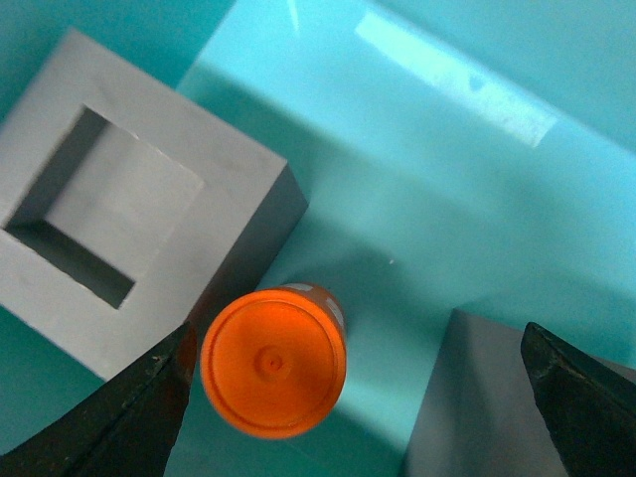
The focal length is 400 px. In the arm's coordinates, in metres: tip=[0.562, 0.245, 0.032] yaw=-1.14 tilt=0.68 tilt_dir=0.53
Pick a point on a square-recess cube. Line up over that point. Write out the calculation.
Square-recess cube: at (146, 214)
Where the gripper would land: (349, 327)
Error right in the picture ≈ -0.070 m
Error up in the picture ≈ 0.037 m
Picture right, in the arm's axes = (cos(yaw), sin(yaw)) = (cos(-1.14), sin(-1.14)) = (0.418, -0.909)
Picture up, in the arm's axes = (-sin(yaw), cos(yaw)) = (0.909, 0.418)
Move = error right · picture right + error up · picture up = -0.070 · (0.418, -0.909) + 0.037 · (0.909, 0.418) = (0.004, 0.079) m
Goal = tip + move = (0.562, 0.245) + (0.004, 0.079) = (0.566, 0.324) m
Distance to move = √(0.004² + 0.079²) = 0.079 m
Lined up already (within 0.02 m)? 0.079 ≥ 0.02, so no
